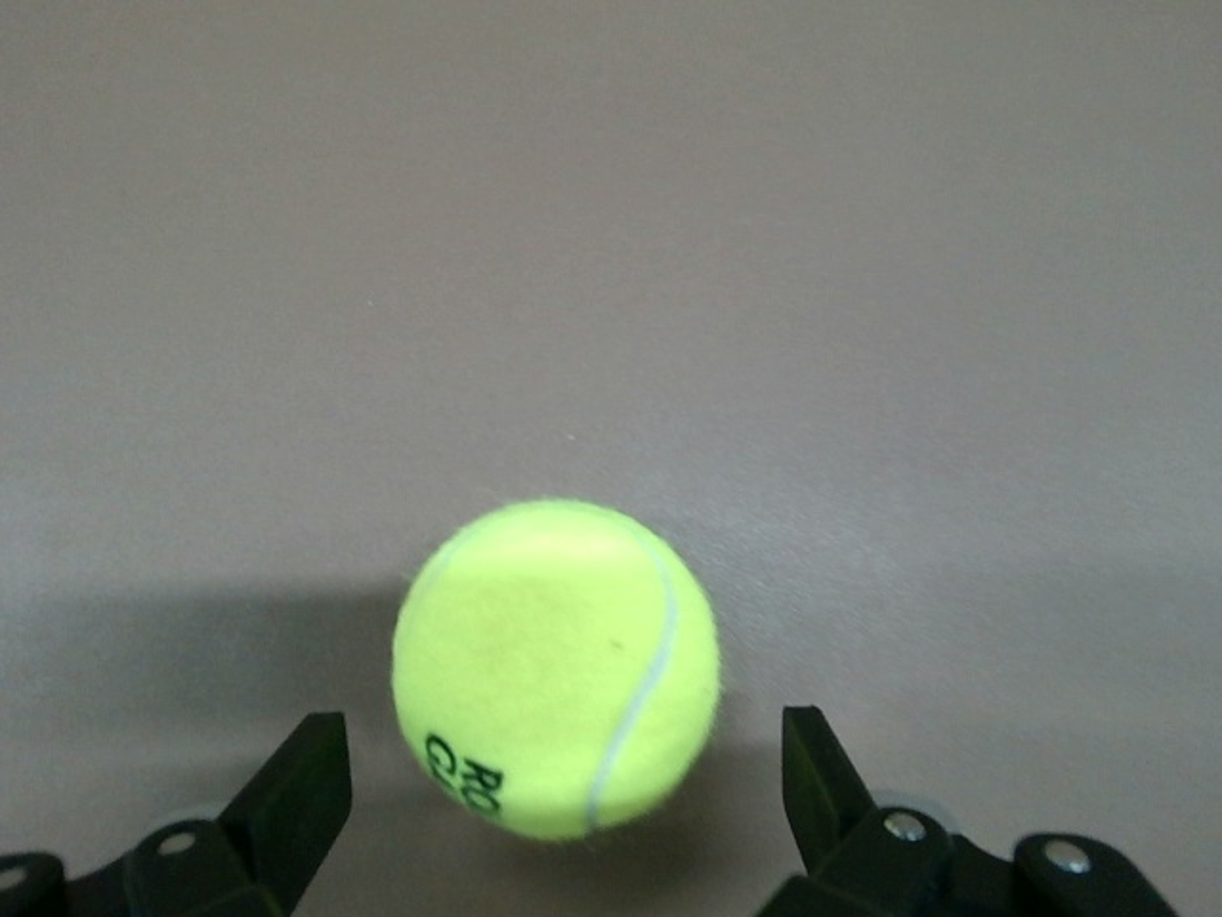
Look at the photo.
Is the tennis ball near [554, 679] more than 15 centimetres in width? (Y/N)
Answer:
N.
What is the distance between the camera and the tennis ball near [554, 679] in cm?
Answer:
13.0 centimetres.
